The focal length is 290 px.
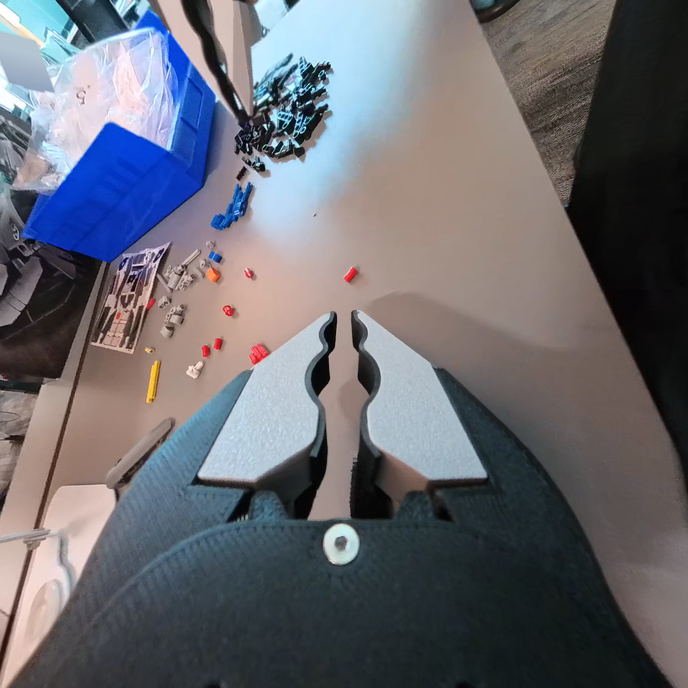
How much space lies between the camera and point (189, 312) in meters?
0.30

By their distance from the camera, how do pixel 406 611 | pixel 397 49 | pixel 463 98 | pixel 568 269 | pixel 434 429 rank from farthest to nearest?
1. pixel 397 49
2. pixel 463 98
3. pixel 568 269
4. pixel 434 429
5. pixel 406 611

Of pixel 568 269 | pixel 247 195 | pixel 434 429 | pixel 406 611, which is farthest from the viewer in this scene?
pixel 247 195

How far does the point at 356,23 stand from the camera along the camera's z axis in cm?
28.3

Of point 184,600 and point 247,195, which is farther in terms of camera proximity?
point 247,195

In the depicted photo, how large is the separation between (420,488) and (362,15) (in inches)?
16.34

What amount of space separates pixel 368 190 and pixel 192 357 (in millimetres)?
215

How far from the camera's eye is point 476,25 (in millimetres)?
199

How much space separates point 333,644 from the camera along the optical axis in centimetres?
3.9

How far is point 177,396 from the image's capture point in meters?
0.27

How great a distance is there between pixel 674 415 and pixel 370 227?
17.4cm

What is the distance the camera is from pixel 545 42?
101.3 centimetres

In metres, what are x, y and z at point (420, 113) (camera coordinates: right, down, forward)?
(0.054, -0.163, 0.204)

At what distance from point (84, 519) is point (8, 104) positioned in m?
5.91

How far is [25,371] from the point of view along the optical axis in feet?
1.44

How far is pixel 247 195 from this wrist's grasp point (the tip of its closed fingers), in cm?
22.6

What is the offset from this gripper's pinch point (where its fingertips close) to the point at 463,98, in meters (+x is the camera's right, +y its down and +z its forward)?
(0.078, -0.144, 0.036)

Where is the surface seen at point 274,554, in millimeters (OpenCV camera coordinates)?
(-12, 35, 48)

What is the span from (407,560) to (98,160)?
45.8cm

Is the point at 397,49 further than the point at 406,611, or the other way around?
the point at 397,49

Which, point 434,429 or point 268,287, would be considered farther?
point 268,287

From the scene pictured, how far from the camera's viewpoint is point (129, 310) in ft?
1.28

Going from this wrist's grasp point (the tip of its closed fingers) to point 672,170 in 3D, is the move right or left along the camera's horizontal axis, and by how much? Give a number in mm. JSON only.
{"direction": "right", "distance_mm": 123}

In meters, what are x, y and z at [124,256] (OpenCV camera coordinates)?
(-0.348, -0.140, 0.458)

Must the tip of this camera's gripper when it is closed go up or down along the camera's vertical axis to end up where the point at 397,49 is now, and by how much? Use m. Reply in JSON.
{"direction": "up", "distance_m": 0.227}

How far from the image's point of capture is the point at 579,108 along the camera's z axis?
89.0cm
